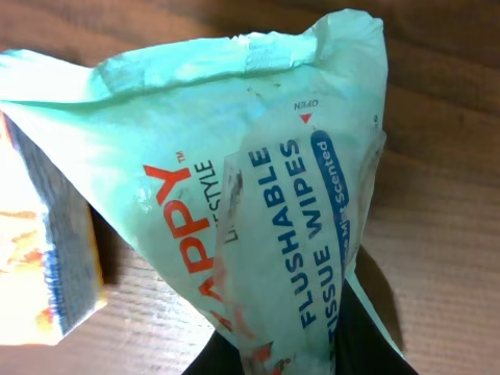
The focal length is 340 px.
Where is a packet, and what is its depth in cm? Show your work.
Position in the image: (29, 280)
Edge pixels: (30, 142), (30, 343)
Apparent size = 343 - 142 = 201 px
True size ~ 6.1 cm
Depth = focal length * true size / apparent size = 340 * 6.1 / 201 = 10.3 cm
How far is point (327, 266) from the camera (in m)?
0.072
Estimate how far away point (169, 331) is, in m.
0.131
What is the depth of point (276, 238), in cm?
6.9
